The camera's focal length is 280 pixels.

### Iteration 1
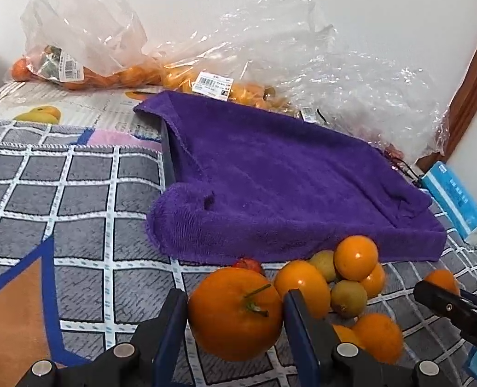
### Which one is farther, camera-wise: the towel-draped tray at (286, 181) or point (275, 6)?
point (275, 6)

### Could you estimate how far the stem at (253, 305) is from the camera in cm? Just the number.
10.5

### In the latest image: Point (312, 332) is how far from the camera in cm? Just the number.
8.2


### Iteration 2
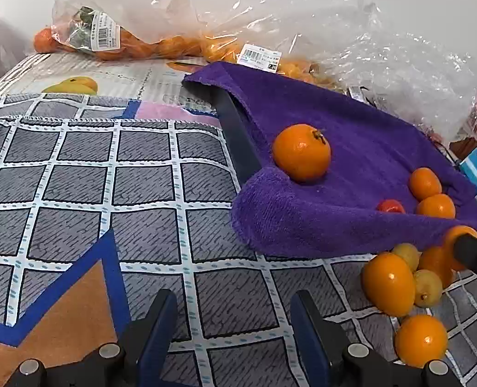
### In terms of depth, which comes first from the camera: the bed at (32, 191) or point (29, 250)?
point (29, 250)

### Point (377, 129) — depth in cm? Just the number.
36.2

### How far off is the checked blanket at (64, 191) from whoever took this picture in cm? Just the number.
14.1

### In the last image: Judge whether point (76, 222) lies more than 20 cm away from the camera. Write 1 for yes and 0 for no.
0


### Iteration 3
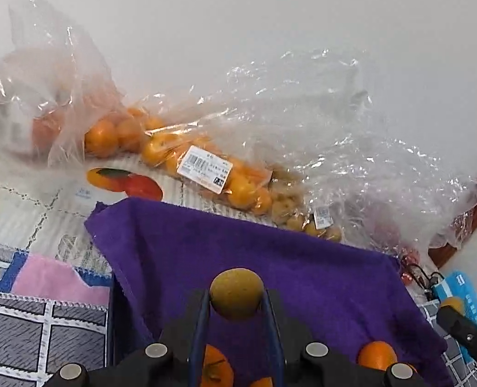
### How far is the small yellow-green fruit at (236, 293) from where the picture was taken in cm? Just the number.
11.2

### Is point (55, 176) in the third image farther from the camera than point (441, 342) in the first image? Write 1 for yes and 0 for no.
1

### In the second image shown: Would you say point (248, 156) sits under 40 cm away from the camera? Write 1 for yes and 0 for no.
1

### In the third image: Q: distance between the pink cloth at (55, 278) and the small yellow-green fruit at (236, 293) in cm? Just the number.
13.4

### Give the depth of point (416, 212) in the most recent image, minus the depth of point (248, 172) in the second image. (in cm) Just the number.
13.9

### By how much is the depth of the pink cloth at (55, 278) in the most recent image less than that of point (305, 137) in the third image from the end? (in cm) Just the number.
23.0

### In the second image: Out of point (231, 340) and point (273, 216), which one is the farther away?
point (273, 216)

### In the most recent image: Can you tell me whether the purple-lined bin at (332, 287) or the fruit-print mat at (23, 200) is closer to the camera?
fruit-print mat

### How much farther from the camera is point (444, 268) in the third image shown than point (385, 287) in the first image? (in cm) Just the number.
36.8

